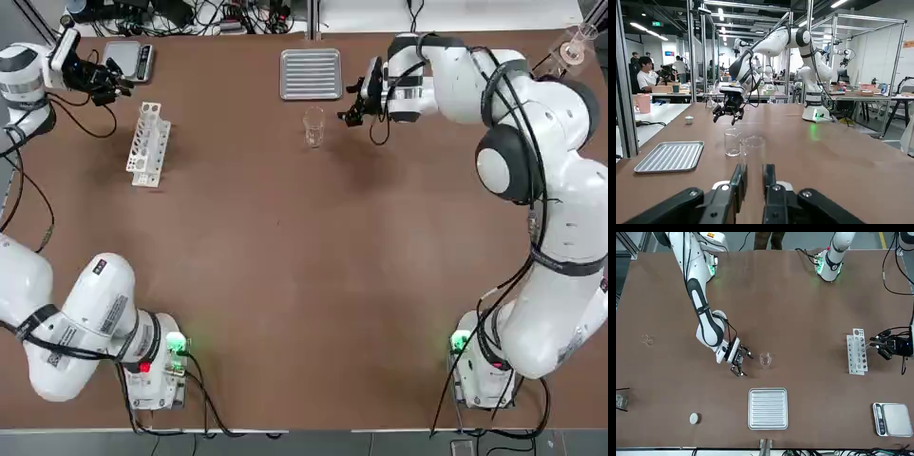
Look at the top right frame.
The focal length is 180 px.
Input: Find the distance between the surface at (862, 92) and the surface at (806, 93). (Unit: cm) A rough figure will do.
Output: 217cm.
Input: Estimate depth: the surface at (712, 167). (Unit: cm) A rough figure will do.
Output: 65cm.
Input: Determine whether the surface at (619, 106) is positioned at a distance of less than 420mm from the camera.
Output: No.
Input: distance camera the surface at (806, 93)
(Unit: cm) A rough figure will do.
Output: 133cm.
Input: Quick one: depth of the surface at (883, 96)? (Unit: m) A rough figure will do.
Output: 3.06m.
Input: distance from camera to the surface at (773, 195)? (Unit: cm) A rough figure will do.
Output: 10cm.
